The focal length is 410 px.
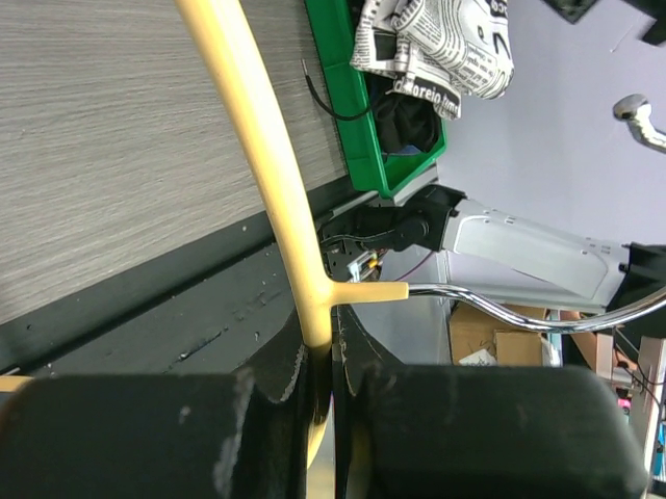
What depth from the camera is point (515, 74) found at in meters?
0.69

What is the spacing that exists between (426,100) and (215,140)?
28.1cm

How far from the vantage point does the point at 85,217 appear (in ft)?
1.02

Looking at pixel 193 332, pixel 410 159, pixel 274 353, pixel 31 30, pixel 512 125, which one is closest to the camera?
pixel 274 353

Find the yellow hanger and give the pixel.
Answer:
(261, 136)

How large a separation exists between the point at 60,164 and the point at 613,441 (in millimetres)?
354

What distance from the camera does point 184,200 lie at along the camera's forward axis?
380 millimetres

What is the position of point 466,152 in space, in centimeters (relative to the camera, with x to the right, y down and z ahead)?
(26.0, -19.5, 79.8)

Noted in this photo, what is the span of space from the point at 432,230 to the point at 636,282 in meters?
0.22

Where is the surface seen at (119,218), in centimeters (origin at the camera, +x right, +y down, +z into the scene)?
(-17.6, -2.7, 33.2)

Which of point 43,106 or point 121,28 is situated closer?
point 43,106

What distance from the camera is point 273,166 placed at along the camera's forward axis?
6.7 centimetres

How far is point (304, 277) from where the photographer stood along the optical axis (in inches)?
3.24

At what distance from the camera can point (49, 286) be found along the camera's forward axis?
294 mm

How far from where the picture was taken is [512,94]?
710mm

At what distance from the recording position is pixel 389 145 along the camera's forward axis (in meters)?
0.54

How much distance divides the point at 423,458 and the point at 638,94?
77.8 centimetres

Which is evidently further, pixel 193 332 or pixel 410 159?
pixel 410 159
